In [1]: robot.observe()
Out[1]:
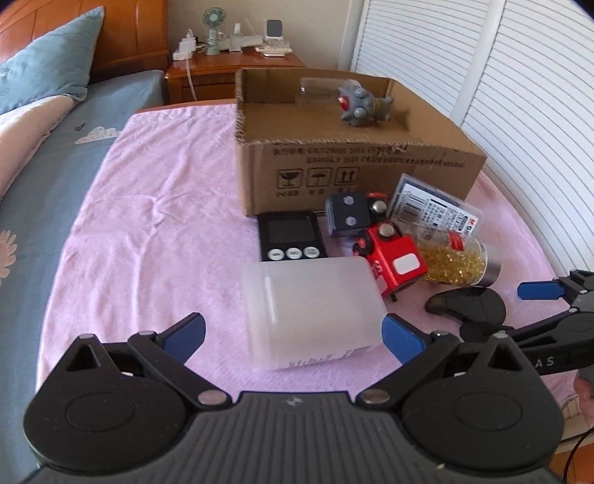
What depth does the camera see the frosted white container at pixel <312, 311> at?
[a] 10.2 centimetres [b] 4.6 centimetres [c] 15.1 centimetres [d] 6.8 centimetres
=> [c]
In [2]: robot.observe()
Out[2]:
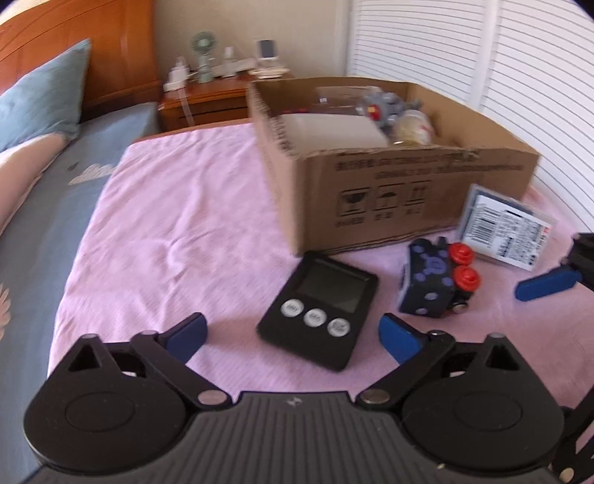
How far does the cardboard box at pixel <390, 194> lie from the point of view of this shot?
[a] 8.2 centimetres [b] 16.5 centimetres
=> [b]
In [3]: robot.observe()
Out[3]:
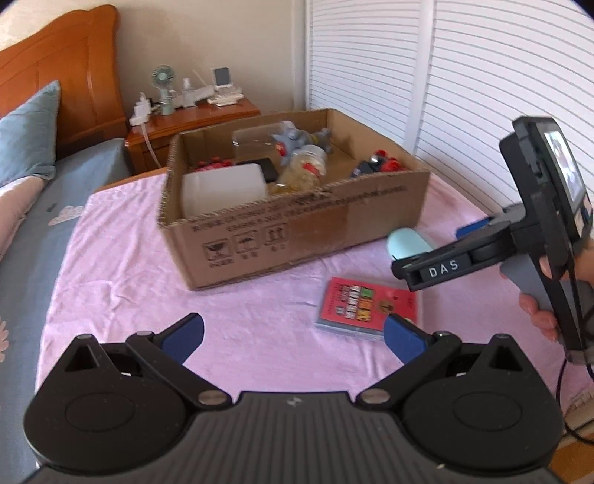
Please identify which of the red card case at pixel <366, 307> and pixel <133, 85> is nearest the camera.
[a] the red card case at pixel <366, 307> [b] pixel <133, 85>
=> [a]
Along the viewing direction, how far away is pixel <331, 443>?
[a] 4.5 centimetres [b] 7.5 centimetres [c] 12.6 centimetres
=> [a]
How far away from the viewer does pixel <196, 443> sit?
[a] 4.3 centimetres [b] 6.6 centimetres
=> [a]
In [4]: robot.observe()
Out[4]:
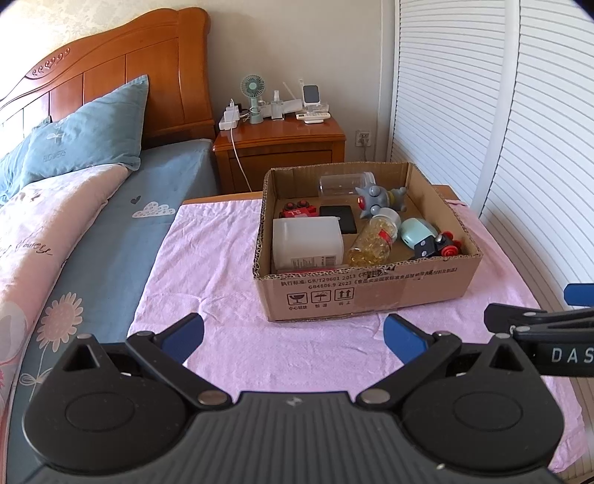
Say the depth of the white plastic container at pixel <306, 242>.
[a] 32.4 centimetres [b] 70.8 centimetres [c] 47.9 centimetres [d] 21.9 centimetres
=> [a]
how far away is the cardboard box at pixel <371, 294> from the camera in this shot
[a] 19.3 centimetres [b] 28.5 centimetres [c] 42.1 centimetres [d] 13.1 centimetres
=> [b]
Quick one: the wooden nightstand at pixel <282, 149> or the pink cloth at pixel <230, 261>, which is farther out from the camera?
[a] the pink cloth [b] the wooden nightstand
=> [b]
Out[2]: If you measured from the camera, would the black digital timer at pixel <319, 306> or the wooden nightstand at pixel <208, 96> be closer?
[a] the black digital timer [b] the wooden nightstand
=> [a]
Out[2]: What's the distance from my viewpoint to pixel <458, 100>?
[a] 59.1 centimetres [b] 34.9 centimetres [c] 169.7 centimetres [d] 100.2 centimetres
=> [a]
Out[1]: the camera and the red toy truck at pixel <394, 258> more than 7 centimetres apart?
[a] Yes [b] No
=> [a]
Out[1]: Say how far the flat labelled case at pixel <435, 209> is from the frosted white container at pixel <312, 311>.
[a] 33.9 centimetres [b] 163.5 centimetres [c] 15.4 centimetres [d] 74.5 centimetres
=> [c]
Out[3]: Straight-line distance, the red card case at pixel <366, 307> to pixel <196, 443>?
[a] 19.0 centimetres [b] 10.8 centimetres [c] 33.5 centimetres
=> [a]
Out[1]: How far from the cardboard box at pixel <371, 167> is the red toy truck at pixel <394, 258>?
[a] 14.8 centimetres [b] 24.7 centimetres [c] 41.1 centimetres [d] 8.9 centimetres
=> [d]
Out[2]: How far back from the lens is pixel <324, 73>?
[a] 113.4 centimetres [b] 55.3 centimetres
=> [a]
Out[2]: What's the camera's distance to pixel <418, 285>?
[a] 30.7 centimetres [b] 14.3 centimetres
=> [b]
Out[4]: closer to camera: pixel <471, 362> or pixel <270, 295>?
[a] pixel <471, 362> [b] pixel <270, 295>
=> [a]
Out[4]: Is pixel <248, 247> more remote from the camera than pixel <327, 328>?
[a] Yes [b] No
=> [a]
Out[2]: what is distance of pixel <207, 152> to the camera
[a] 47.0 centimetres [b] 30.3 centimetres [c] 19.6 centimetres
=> [b]
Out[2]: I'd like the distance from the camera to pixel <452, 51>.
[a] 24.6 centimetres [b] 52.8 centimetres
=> [b]
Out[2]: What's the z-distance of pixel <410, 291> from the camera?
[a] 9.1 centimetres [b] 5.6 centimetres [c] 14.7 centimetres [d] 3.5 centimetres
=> [c]
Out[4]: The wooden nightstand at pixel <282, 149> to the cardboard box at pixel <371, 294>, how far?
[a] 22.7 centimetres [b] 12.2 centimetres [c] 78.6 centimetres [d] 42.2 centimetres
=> [c]
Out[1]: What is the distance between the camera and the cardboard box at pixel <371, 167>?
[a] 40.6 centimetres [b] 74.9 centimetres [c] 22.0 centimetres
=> [c]
